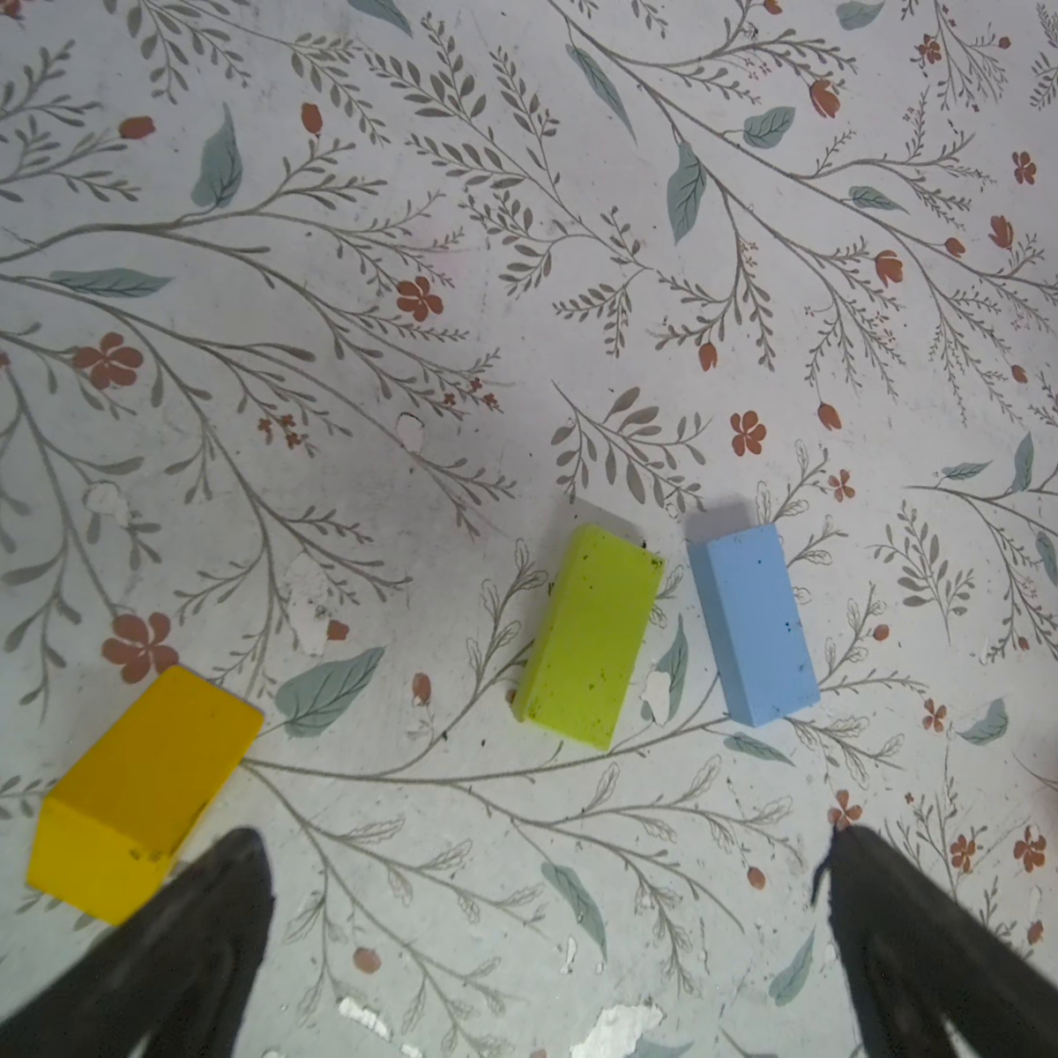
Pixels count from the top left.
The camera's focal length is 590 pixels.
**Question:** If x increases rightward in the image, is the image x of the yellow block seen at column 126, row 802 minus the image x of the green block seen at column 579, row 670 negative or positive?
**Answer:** Negative.

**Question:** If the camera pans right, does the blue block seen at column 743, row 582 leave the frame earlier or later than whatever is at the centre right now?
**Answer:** Later.

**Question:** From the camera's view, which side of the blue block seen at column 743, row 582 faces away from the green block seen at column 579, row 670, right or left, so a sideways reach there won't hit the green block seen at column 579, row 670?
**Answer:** Right.

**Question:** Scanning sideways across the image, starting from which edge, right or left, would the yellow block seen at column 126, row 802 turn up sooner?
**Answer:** Left.

